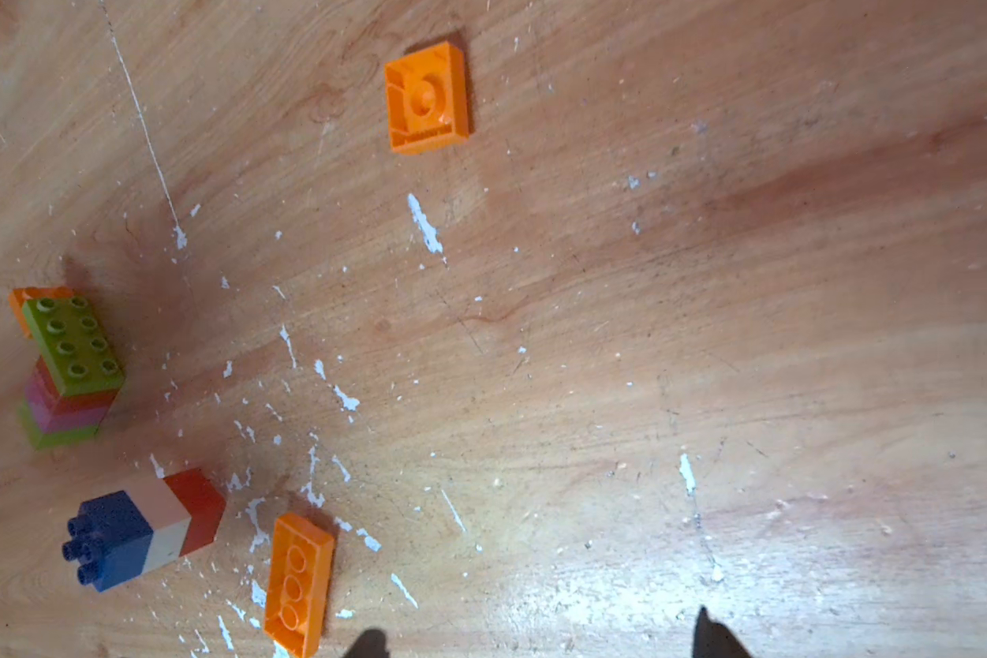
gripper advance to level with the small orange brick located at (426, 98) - 0.16 meters.
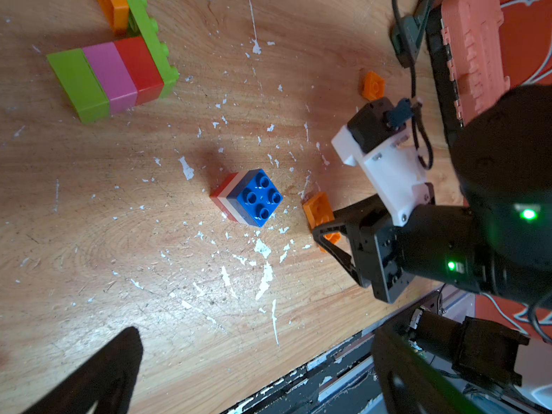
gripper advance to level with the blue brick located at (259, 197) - 0.10 meters.
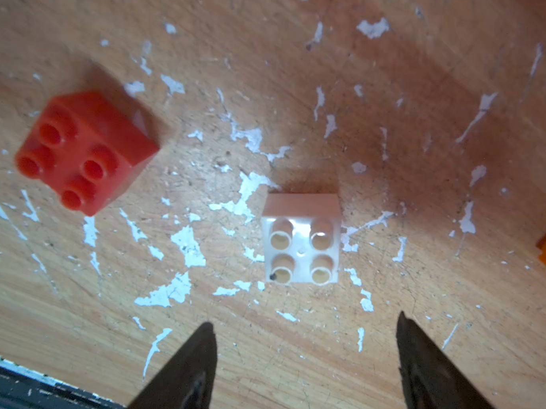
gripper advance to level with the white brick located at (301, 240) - 0.03 meters.
